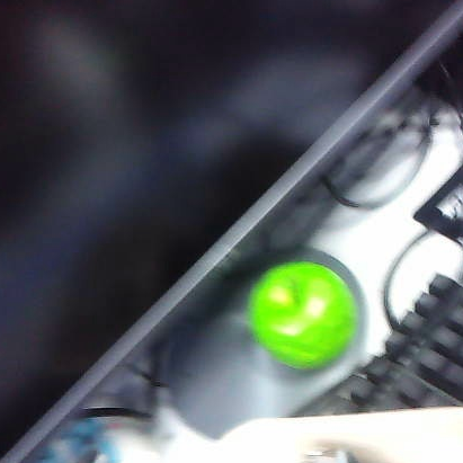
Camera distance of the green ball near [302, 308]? Somewhere near 37.1 cm.
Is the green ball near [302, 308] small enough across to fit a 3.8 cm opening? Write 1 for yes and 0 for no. 0
